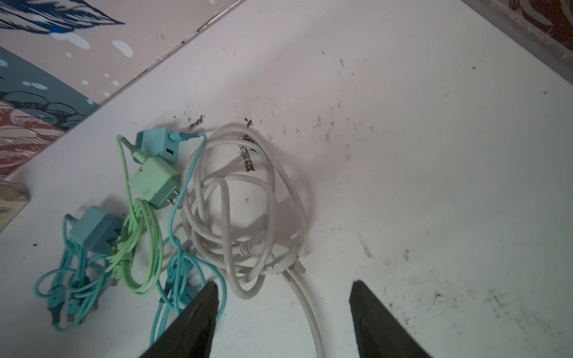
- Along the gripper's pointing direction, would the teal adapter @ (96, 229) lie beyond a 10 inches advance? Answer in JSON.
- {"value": false}
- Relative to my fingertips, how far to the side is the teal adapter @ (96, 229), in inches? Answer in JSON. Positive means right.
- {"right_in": -8.6}
